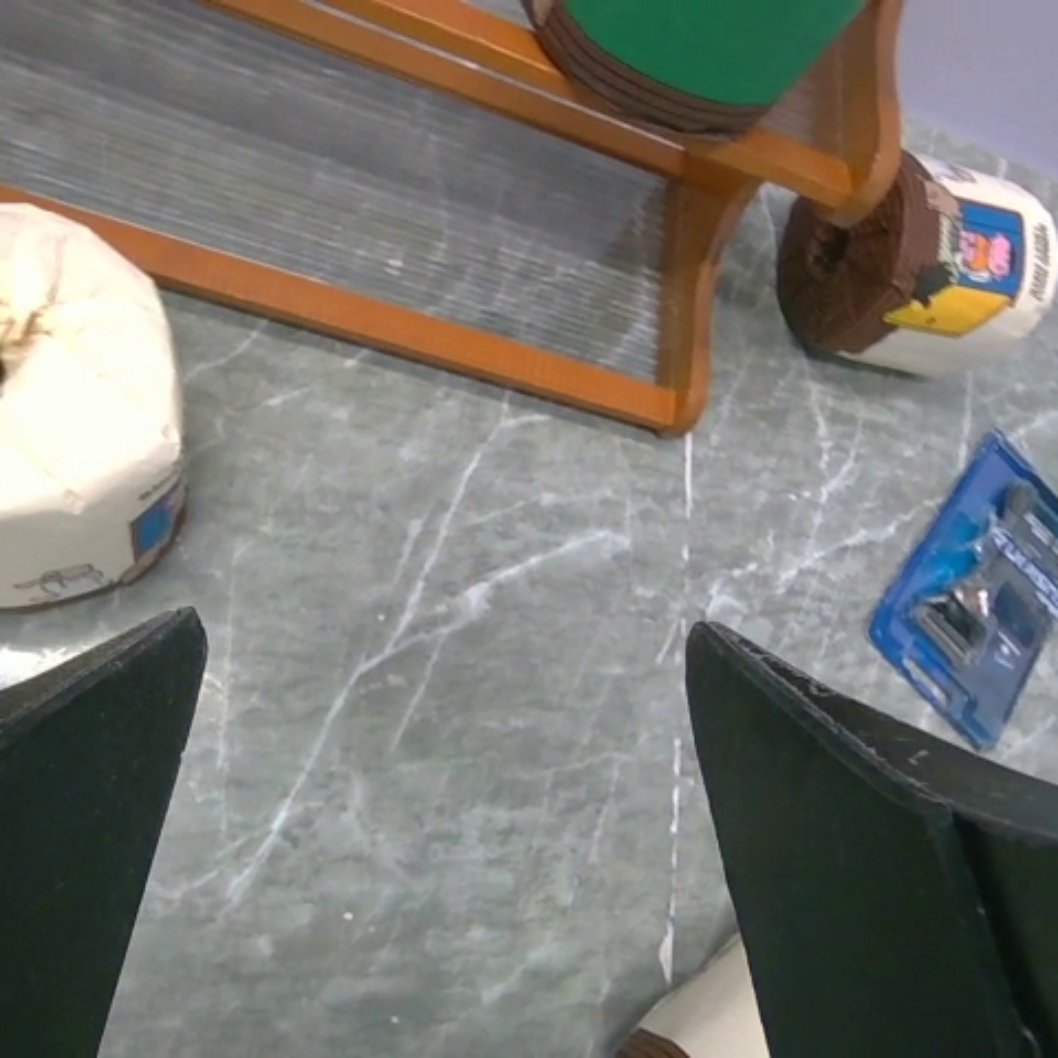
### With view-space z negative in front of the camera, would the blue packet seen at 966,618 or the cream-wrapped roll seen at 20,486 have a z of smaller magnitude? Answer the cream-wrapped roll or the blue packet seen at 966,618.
the cream-wrapped roll

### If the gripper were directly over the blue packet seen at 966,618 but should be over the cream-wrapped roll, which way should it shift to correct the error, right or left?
left

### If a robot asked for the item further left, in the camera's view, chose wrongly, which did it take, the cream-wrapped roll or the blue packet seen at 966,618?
the blue packet

